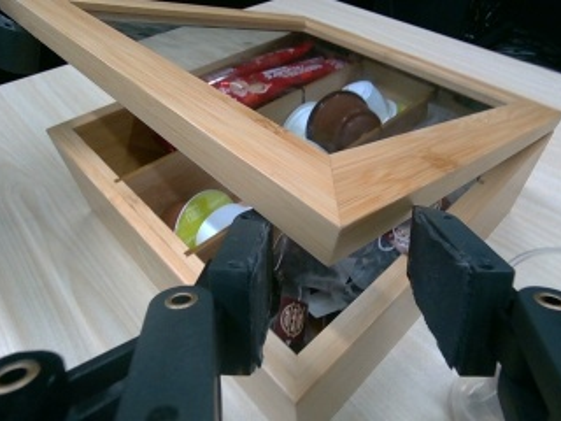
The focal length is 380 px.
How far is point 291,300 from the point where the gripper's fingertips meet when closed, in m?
0.090

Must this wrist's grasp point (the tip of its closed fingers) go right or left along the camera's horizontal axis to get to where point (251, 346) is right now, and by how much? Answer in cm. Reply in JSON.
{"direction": "left", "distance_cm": 2.2}

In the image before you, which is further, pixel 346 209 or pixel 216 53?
pixel 216 53

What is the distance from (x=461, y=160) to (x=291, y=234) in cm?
8.2

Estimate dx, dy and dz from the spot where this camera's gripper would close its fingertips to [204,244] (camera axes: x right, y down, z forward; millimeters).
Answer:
(-52, 9, 67)

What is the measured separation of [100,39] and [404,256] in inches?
6.50

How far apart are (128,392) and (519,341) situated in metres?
0.061

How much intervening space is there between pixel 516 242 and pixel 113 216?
0.269 metres

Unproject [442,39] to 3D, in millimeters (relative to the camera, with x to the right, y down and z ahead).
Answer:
(225, -237, 510)

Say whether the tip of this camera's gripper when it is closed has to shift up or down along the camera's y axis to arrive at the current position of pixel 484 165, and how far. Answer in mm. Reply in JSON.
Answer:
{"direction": "up", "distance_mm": 26}

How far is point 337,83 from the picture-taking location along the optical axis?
0.960ft

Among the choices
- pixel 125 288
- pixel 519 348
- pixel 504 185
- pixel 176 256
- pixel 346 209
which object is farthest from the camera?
pixel 125 288

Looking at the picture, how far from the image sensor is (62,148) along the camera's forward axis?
0.783 feet

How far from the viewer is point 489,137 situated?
169 millimetres

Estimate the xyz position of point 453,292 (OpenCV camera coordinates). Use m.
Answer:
(0.034, 0.016, 0.073)

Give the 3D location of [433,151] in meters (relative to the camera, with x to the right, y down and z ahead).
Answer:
(0.056, -0.021, 0.134)

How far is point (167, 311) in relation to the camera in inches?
2.50

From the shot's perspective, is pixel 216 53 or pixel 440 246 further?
pixel 216 53

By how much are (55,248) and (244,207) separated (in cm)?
15.5

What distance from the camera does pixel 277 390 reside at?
0.138 metres

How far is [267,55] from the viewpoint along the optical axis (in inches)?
11.68

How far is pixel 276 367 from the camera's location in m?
0.137

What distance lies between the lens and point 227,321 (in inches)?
2.85

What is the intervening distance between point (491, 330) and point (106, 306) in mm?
232

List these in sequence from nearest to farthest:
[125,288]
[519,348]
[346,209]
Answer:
[519,348] → [346,209] → [125,288]

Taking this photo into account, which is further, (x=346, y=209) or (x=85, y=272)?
(x=85, y=272)

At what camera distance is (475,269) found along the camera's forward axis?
67 mm
